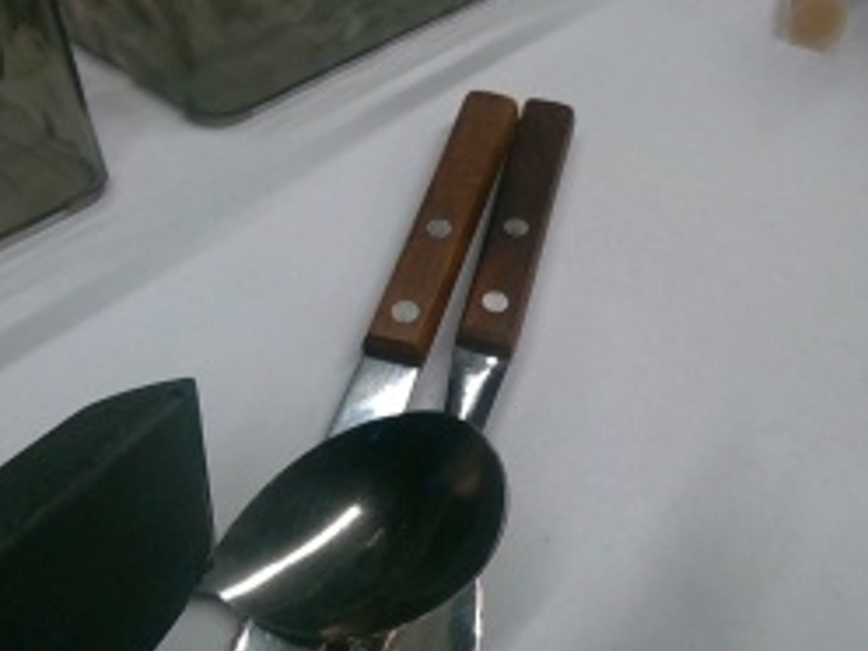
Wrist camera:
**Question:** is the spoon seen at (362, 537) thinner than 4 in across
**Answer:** yes

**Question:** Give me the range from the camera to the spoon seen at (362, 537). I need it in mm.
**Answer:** 126 mm

